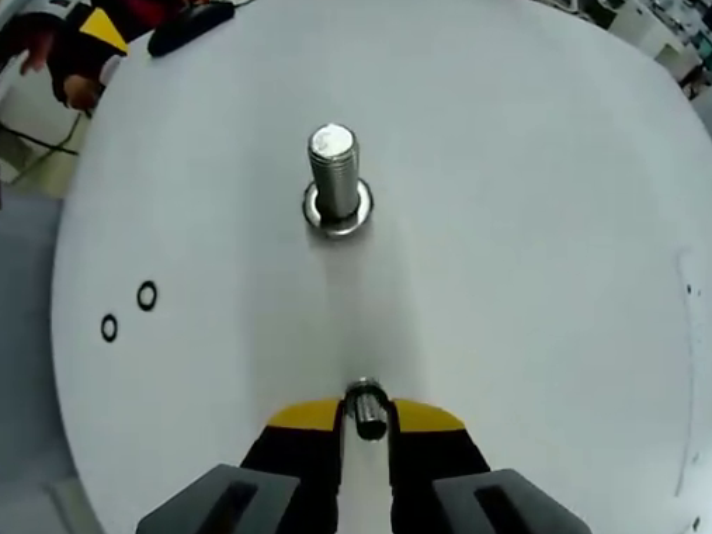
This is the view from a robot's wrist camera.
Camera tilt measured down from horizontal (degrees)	75°
